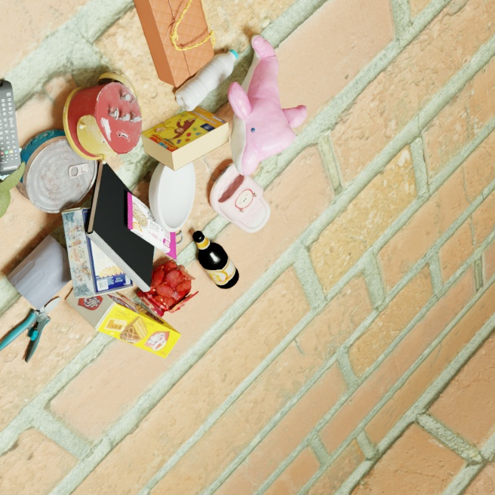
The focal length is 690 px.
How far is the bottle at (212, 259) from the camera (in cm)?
146.2
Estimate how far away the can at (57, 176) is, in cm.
111.5
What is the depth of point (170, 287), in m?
1.344
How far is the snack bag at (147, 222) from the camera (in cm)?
128.0
